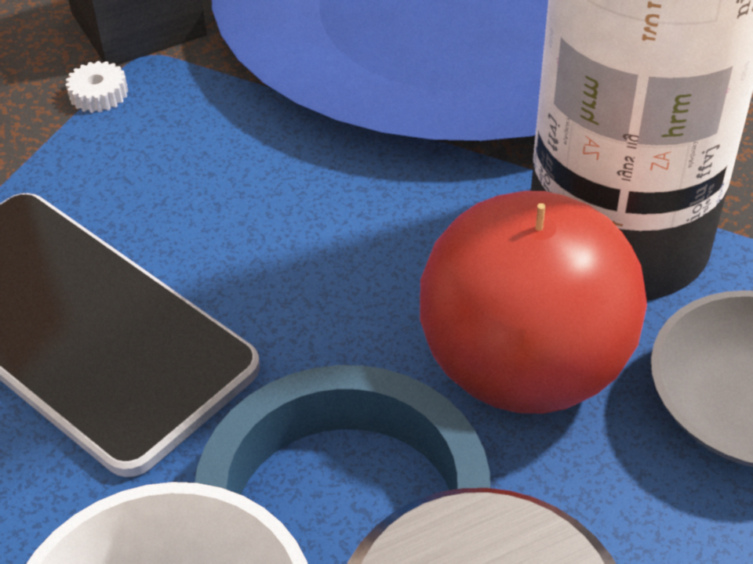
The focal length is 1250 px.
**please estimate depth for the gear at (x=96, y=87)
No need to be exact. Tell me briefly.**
Somewhere near 58 cm.

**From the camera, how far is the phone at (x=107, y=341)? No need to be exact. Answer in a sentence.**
That's 47 cm.

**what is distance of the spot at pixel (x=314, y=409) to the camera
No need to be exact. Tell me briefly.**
Close to 44 cm.

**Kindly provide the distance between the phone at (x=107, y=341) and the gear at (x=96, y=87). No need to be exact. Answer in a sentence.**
I'd say 16 cm.

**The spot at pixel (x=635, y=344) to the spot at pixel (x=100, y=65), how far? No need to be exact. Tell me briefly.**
30 cm

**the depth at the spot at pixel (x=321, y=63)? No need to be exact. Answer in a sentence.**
That's 58 cm.

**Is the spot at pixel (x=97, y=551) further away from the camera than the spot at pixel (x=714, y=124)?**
no

